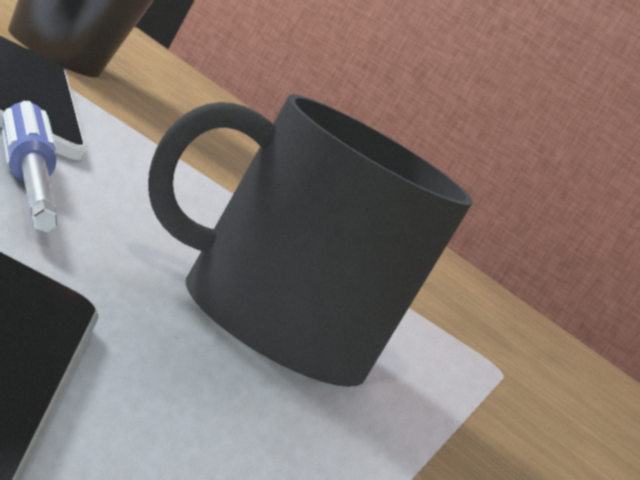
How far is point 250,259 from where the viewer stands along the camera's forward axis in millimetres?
524

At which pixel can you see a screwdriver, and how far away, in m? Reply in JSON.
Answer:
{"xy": [32, 159], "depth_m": 0.546}

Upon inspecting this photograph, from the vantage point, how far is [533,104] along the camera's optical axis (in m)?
0.960

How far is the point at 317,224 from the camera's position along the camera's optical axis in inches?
20.18

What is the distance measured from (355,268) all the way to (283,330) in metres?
0.036

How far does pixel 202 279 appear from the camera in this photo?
540mm

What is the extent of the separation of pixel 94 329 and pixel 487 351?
0.305 m

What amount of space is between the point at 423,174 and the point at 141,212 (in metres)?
0.127

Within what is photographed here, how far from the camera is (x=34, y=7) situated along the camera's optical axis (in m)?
0.786

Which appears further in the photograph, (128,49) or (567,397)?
(128,49)

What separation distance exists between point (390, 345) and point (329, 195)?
5.44 inches

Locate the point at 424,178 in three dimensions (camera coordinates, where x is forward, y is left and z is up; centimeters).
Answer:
(57.9, -4.4, 2.6)

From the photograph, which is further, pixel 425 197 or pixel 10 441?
pixel 425 197

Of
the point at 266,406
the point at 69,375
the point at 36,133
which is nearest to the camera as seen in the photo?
the point at 69,375

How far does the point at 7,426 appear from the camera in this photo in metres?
0.346

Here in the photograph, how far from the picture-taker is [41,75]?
2.325ft

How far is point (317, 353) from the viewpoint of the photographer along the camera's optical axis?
0.526 meters

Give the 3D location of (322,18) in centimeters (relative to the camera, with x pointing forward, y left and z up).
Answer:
(104.8, -0.2, 16.7)
